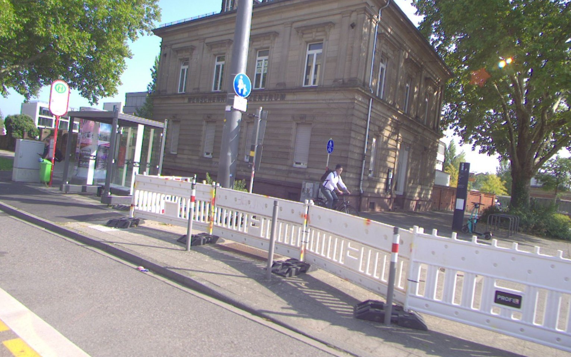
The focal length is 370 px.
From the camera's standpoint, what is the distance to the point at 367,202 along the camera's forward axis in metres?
18.0

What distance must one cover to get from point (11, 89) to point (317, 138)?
1353 inches

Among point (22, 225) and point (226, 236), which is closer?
point (226, 236)

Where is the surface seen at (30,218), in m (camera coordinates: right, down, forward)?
(-5.43, 0.82, 8.20)

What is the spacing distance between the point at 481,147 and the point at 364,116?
19662 millimetres

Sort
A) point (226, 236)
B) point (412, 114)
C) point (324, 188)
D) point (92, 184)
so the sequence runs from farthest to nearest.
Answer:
point (412, 114) → point (92, 184) → point (324, 188) → point (226, 236)

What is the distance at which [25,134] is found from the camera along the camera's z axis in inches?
1611

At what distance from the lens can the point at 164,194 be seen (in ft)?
25.9

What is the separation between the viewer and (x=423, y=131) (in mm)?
23395

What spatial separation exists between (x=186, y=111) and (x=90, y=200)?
1307 centimetres

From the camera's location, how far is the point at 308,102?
703 inches

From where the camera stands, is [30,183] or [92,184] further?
[30,183]

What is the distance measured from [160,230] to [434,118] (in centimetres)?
2232

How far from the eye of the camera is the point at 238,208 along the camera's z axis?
6.94 meters

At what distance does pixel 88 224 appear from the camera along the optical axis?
808 cm

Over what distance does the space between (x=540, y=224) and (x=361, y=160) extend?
37.7 feet

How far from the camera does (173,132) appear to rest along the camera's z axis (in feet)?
82.1

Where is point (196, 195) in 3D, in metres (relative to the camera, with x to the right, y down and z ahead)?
(-1.51, 0.28, 6.37)

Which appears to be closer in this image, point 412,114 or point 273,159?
point 273,159

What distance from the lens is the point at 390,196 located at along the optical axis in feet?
65.7

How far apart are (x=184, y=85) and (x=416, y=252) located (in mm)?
22995

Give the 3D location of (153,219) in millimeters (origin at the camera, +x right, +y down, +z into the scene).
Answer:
(-2811, 855, 8085)

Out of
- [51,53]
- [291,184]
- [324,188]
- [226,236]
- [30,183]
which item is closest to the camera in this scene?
[226,236]
